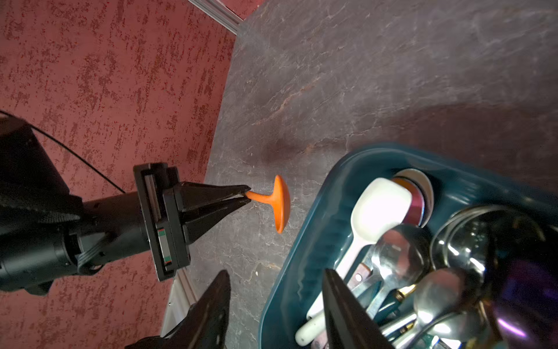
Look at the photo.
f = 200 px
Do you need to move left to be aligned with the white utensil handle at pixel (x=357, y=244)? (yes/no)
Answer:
No
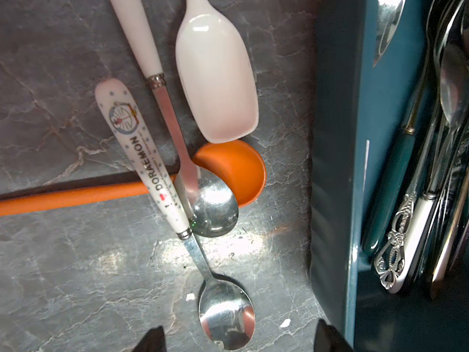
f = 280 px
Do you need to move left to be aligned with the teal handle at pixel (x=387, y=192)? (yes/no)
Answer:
No
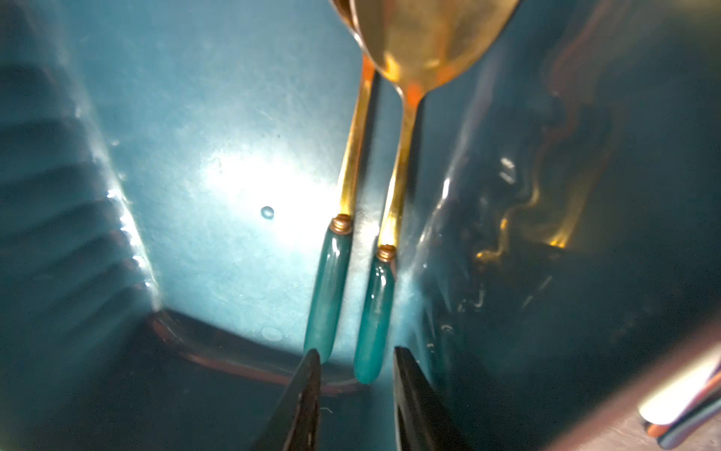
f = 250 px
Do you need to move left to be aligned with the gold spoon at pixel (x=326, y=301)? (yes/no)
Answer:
Yes
